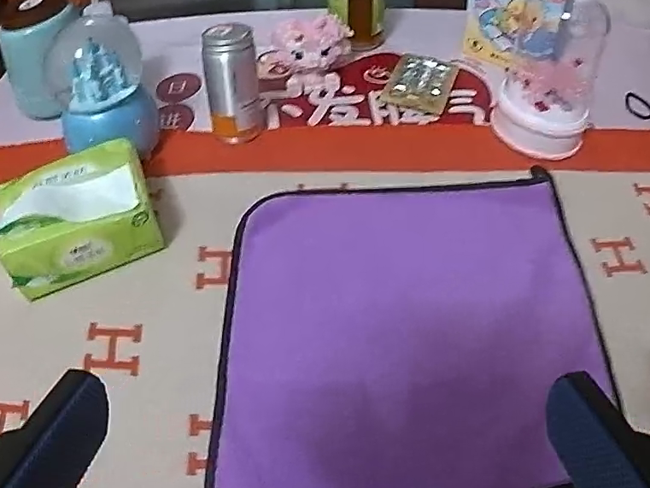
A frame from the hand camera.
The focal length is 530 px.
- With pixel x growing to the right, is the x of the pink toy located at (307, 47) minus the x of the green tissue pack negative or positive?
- positive
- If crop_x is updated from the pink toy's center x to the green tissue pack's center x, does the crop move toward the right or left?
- left
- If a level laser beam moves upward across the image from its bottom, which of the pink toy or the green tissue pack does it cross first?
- the green tissue pack
